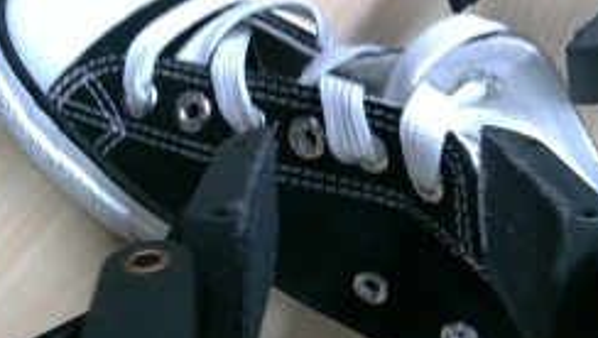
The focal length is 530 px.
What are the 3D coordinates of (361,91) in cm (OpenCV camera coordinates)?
(1.5, -1.8, 12.5)

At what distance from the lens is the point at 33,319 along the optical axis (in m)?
0.163

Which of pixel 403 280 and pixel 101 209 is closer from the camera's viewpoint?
pixel 403 280

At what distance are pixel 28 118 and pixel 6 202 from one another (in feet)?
0.127

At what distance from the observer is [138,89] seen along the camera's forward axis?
142mm

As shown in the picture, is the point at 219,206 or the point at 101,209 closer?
the point at 219,206

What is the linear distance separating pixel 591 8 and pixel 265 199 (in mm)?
236

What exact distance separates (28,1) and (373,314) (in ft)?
0.442

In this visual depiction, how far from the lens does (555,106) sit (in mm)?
116

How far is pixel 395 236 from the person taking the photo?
0.135m

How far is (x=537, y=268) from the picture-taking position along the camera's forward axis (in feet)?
0.255

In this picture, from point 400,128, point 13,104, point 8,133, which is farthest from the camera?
point 8,133

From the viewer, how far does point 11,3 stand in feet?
0.520

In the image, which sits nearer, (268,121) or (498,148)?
(498,148)

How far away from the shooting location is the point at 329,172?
0.135 meters

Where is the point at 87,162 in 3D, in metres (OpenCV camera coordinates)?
(-0.059, -0.002, 0.152)

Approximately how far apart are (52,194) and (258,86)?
0.090 metres

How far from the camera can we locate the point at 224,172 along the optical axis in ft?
0.277

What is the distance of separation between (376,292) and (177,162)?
6.3 cm

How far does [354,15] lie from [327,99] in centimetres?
11.8

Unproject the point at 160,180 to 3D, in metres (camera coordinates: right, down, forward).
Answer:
(-0.037, 0.003, 0.147)

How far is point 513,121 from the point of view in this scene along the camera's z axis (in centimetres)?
12.0

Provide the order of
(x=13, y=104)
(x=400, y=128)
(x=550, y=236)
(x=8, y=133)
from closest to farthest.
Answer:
(x=550, y=236) < (x=400, y=128) < (x=13, y=104) < (x=8, y=133)
